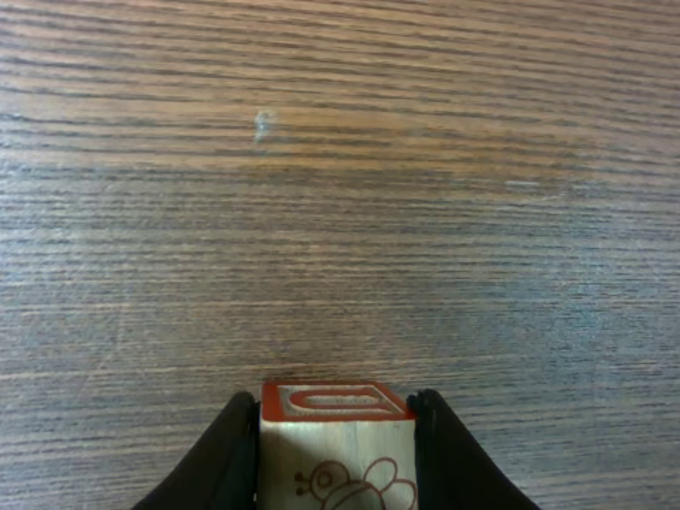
Distance from the spot at (574, 244) to the spot at (284, 182)?
(A) 32 cm
(B) 8 cm
(C) 4 cm
(D) 16 cm
Answer: (B)
Range to the spot at (577, 463)?
(A) 7 cm
(B) 23 cm
(C) 12 cm
(D) 4 cm
Answer: (C)
In the actual world, the spot at (577, 463) is how far from the spot at (381, 461)?
(A) 8 cm
(B) 5 cm
Answer: (A)
What's the distance to the spot at (156, 384) from the camera position?
(A) 6 cm
(B) 10 cm
Answer: (B)
what is distance of the spot at (574, 244) to the camera
(A) 4 cm
(B) 23 cm
(C) 7 cm
(D) 12 cm
Answer: (D)
Give the 3D distance separating the spot at (156, 384) and the spot at (599, 407).
(A) 3 cm
(B) 24 cm
(C) 6 cm
(D) 12 cm
Answer: (D)
